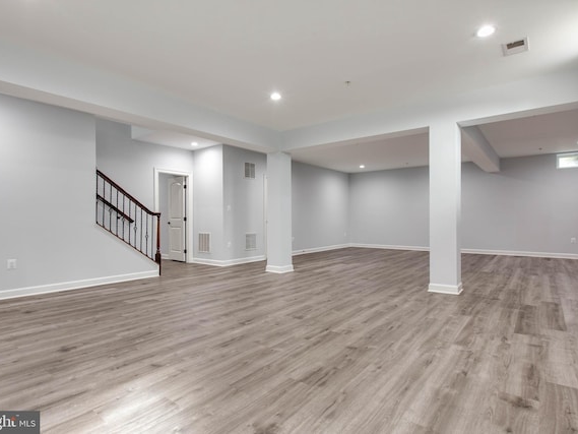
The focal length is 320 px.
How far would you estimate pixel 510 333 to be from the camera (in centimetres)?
292

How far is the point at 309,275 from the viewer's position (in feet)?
19.5

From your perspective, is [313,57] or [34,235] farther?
[34,235]

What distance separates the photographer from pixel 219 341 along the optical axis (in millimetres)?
2785

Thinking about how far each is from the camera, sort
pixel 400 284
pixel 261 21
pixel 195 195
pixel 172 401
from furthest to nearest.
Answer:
1. pixel 195 195
2. pixel 400 284
3. pixel 261 21
4. pixel 172 401

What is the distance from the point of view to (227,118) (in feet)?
17.2

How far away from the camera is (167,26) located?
2.82 metres

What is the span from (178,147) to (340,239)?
6.28m

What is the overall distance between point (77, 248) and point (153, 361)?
3439mm

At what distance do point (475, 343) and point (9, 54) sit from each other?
5019 mm

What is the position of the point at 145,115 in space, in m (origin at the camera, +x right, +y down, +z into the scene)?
(-1.82, -1.29, 4.13)

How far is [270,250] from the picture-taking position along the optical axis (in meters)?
6.46

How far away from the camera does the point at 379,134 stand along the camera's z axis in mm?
5045

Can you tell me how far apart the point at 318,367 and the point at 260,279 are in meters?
3.50

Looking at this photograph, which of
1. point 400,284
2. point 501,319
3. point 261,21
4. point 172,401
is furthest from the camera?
point 400,284

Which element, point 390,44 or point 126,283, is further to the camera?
point 126,283

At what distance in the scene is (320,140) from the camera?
5.73 m

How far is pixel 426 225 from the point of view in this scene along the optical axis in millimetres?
10095

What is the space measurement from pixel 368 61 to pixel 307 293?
9.94ft

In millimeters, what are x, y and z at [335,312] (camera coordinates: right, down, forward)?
(528, 1073, 3612)

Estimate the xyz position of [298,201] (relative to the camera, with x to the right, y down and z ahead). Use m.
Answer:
(0.28, -0.45, 9.53)

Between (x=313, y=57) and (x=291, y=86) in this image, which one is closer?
(x=313, y=57)

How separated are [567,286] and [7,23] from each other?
7.60 metres
